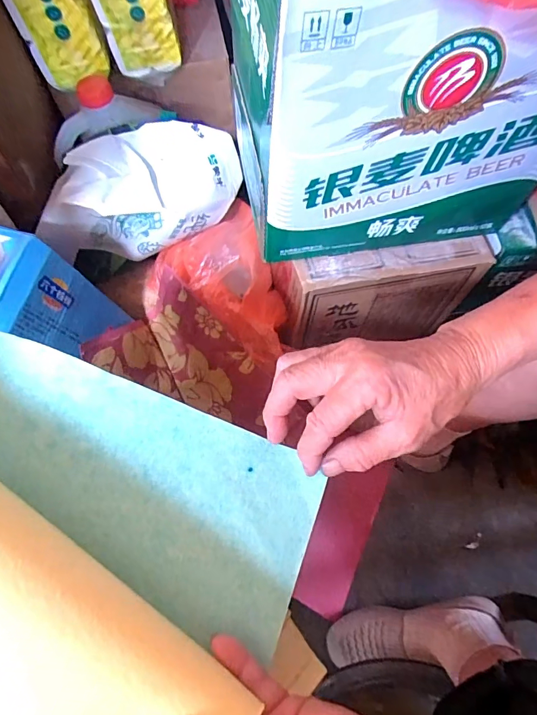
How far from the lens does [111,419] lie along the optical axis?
10.40 inches

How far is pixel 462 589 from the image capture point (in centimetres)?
60.2

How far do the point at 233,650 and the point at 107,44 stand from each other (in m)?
0.70

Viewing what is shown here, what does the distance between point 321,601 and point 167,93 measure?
77.5 centimetres

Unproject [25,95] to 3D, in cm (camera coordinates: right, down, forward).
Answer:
(-31.6, -34.2, 54.5)

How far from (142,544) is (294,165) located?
0.980ft

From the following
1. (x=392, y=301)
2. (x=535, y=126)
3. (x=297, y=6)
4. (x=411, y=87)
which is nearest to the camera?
(x=297, y=6)

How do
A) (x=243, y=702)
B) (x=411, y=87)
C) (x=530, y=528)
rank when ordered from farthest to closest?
(x=530, y=528) → (x=411, y=87) → (x=243, y=702)

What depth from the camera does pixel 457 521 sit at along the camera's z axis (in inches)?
24.87

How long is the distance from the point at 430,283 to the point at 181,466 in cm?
38.1

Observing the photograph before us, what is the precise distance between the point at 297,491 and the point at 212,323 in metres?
0.34

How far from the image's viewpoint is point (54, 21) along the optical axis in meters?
0.53

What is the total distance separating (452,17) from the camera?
0.25 metres

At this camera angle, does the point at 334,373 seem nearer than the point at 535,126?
Yes

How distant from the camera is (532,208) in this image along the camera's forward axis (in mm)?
485

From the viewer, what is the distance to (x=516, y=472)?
2.068ft

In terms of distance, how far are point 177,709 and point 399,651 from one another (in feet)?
1.38

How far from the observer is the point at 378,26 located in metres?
0.25

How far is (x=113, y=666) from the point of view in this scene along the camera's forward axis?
18.0cm

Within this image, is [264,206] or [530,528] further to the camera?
[530,528]

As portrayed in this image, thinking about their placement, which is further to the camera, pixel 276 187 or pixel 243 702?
pixel 276 187

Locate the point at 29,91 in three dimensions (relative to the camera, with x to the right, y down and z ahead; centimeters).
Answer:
(-31.9, -35.5, 55.8)

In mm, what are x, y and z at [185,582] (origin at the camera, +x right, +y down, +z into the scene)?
(-46, 125, 234)
